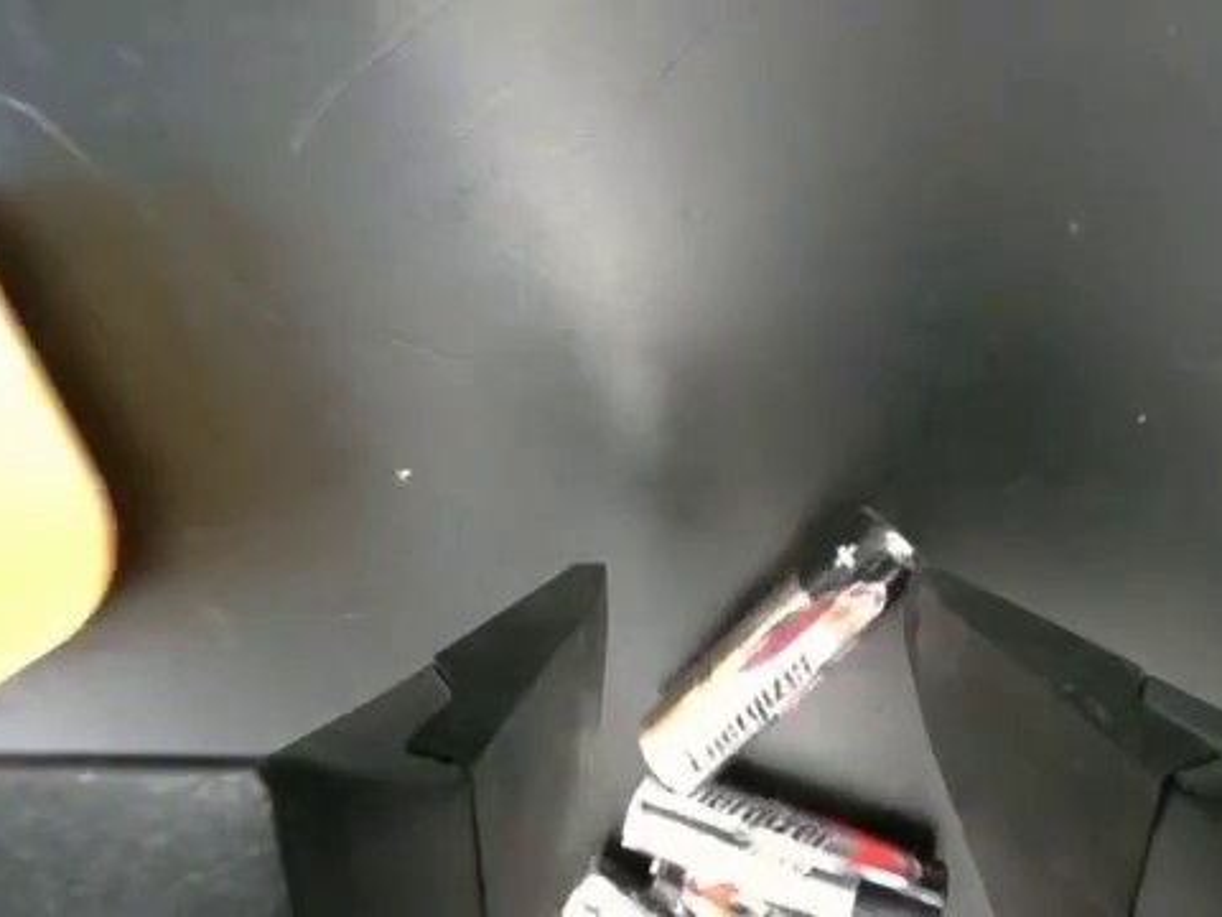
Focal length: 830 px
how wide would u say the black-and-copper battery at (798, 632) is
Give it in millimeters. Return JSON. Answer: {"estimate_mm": 13}
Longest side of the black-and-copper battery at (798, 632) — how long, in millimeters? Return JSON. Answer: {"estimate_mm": 49}
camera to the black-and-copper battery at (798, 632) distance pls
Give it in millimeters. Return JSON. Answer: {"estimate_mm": 115}
